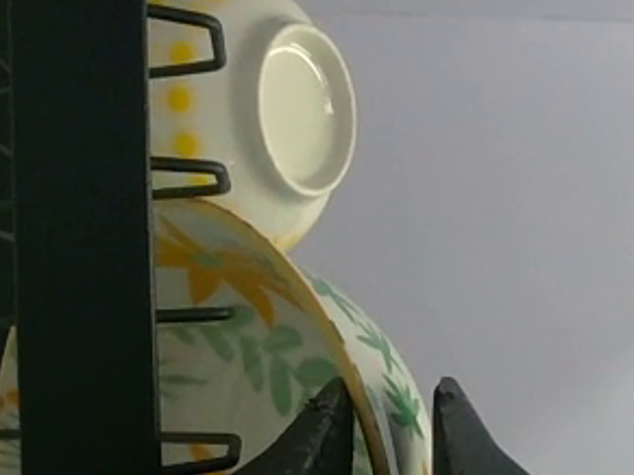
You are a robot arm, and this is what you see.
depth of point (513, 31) 990 mm
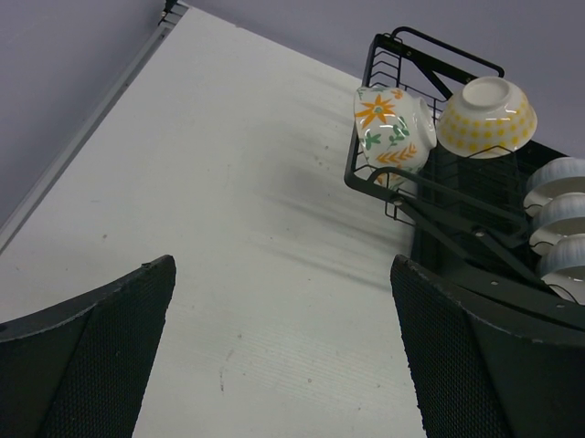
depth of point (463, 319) 87 mm
